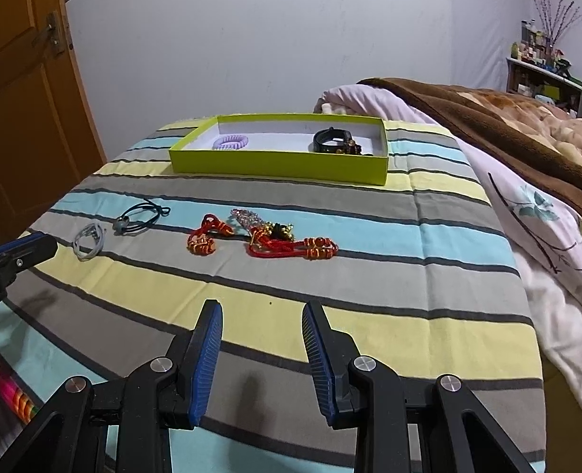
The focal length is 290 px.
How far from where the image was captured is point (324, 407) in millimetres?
73

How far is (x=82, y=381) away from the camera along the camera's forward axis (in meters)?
0.060

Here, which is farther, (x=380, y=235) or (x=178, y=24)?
(x=178, y=24)

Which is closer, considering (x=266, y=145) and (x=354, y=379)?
(x=354, y=379)

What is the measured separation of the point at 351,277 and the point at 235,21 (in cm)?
135.3

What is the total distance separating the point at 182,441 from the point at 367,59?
1.683 m

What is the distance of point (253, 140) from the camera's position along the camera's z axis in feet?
1.449

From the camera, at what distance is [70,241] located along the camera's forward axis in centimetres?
27.0

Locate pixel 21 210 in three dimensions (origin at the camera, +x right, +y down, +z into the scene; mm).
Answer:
(-1355, -133, 997)

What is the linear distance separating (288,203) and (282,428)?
215 millimetres

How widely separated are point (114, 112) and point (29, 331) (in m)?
1.359

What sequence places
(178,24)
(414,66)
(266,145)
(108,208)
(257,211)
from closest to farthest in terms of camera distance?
(257,211) < (108,208) < (266,145) < (178,24) < (414,66)

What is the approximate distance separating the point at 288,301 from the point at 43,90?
4.035 ft

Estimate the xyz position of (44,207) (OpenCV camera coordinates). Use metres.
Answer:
(-1.167, -0.142, 1.020)

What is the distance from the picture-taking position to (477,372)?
0.466ft

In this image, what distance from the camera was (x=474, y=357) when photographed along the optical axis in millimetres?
151

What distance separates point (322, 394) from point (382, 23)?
1.723 metres

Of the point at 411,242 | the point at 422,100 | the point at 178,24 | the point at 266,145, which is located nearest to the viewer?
the point at 411,242

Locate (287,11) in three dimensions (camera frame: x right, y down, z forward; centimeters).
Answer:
(1.7, -106.9, 108.3)

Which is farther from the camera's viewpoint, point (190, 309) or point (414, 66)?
point (414, 66)

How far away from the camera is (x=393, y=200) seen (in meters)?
0.290

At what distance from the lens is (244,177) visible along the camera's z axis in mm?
347

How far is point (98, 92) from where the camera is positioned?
1.058 m
